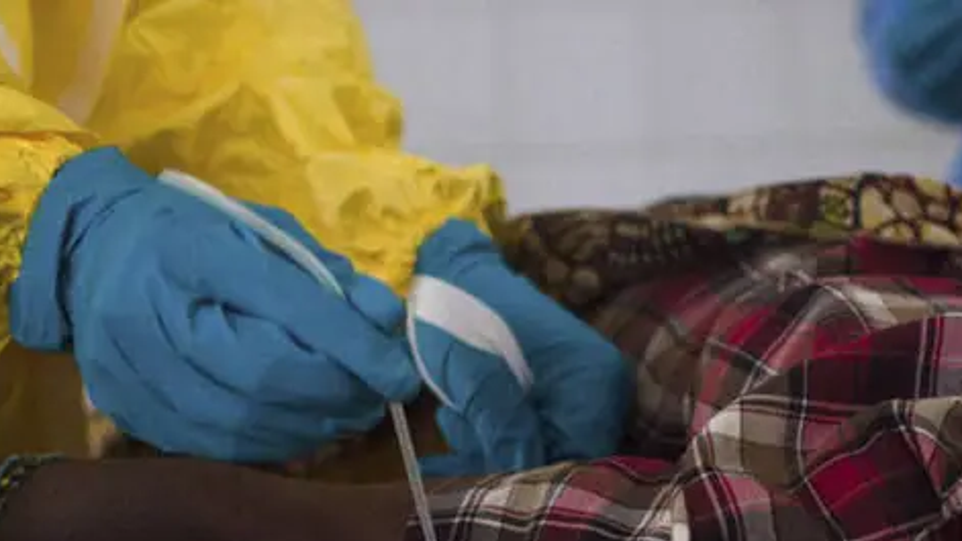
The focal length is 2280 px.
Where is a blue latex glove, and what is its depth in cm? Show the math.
Position in the image: (203, 321)
Endpoints: (27, 239), (407, 399)
Apparent size = √((407 − 27)² + (399 − 239)²) = 412 px
Actual size ≈ 17.6 cm
Distance from the camera = focal length × actual size / apparent size = 2280 × 17.6 / 412 = 97.4 cm
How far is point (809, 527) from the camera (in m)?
0.852
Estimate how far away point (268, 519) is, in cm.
94.5
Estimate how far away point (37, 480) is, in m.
0.975
